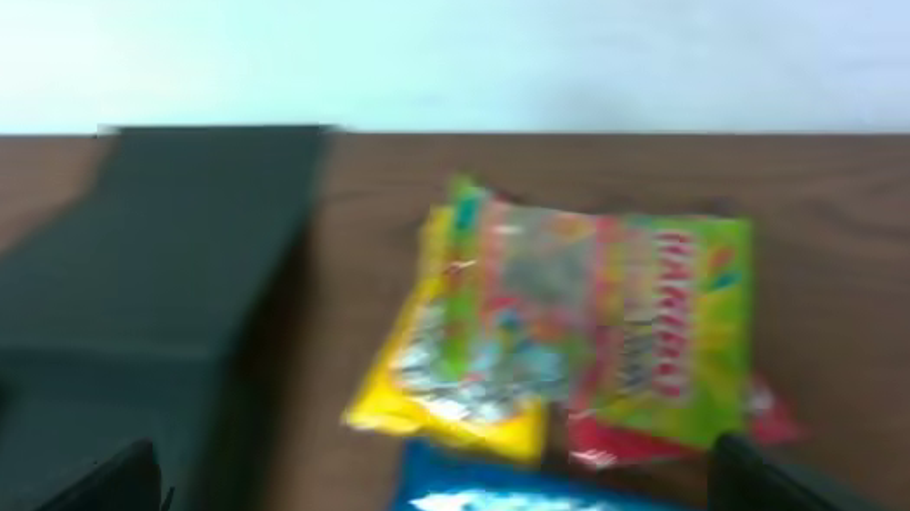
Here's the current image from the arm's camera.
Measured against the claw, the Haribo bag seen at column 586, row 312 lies right.
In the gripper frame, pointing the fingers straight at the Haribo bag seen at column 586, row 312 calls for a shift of 92 mm right and 84 mm down.
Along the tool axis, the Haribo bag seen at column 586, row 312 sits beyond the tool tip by 216 mm.
